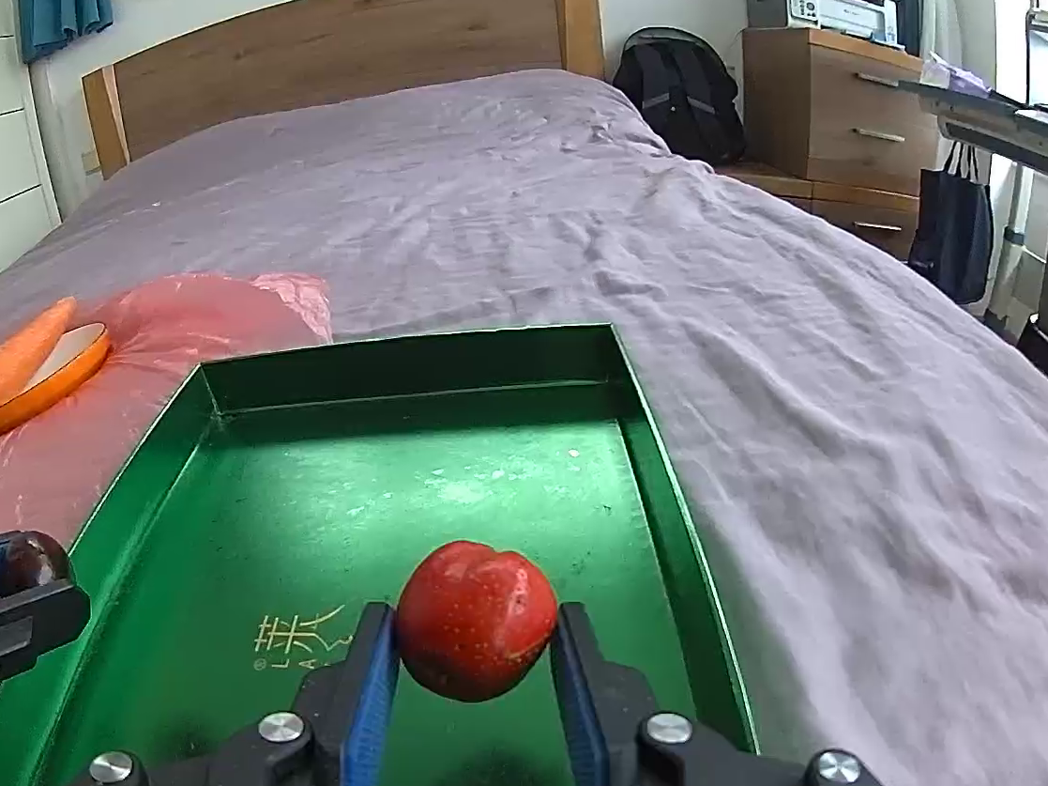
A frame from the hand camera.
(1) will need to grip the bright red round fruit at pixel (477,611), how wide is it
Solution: 30 millimeters
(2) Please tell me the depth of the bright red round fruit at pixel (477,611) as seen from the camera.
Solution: 106 millimeters
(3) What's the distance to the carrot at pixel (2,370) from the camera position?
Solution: 368 millimeters
